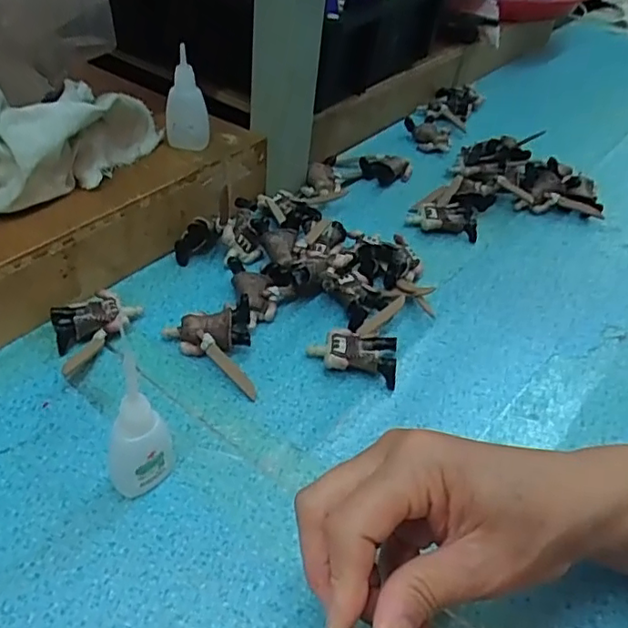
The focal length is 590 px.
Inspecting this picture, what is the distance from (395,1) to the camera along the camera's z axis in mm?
562

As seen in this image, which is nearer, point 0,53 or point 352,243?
point 0,53

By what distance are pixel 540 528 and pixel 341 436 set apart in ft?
0.483

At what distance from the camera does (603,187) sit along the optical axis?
61.7 cm

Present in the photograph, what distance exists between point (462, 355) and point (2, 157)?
1.103 feet

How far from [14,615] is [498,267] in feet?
1.377

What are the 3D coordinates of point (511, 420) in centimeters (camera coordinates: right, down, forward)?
(12.4, 6.7, 38.7)

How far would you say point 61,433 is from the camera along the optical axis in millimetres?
336

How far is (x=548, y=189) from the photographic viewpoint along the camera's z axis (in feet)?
1.885

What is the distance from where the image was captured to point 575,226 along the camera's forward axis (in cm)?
57.5

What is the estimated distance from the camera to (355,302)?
0.429 metres

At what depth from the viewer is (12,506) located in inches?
11.83

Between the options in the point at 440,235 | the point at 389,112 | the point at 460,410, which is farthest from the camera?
the point at 389,112

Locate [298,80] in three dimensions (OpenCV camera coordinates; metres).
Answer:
(-0.015, -0.218, 0.544)

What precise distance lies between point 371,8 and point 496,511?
464mm

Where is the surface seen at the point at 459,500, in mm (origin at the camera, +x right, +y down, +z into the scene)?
(54, 70, 229)

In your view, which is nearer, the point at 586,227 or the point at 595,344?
the point at 595,344

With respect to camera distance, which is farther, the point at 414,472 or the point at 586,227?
the point at 586,227

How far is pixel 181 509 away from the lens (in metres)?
0.313

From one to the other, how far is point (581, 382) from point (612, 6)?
3.649 feet

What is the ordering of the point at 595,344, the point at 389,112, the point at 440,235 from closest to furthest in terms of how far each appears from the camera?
the point at 595,344 < the point at 440,235 < the point at 389,112

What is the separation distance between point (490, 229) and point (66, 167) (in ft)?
1.202

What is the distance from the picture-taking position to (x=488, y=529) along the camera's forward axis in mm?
226
